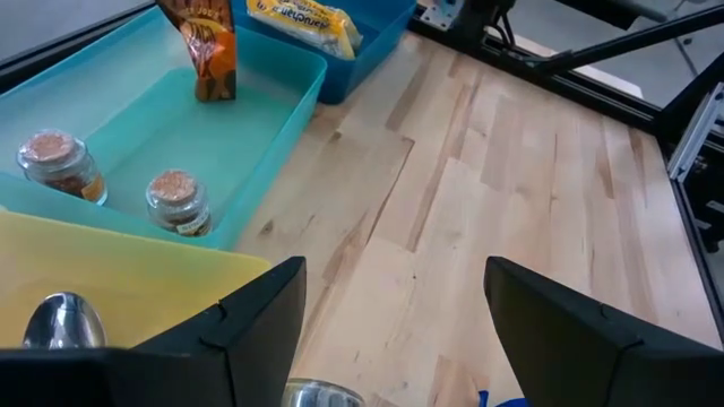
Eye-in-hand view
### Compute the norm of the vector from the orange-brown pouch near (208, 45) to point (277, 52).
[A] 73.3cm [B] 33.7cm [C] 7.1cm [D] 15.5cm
C

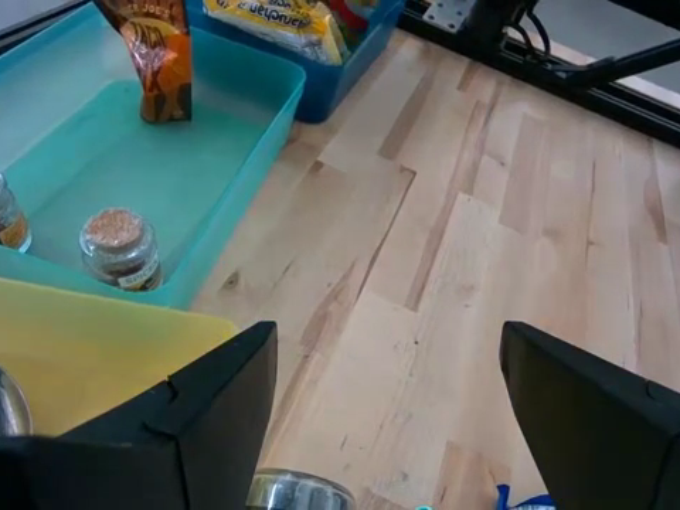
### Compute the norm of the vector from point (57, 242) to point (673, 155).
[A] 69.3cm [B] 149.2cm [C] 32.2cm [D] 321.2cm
A

